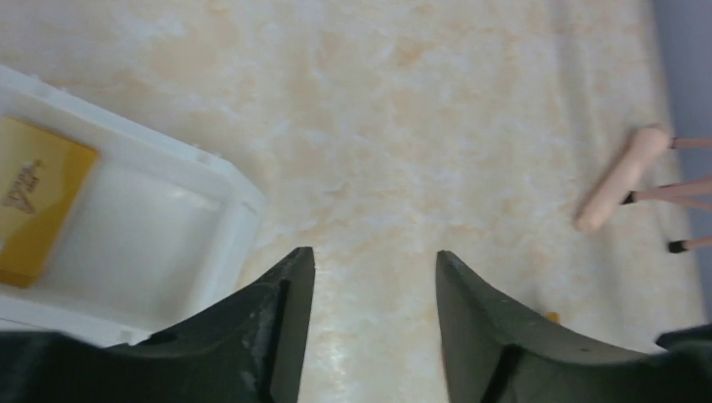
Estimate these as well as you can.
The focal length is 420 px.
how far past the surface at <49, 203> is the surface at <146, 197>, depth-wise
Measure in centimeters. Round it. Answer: 5 cm
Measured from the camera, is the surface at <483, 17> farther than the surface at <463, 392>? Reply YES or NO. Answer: YES
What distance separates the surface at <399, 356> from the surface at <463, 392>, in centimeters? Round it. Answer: 31 cm
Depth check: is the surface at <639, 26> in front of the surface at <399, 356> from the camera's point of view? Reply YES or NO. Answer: NO
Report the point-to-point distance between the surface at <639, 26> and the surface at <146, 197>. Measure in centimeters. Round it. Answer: 78 cm
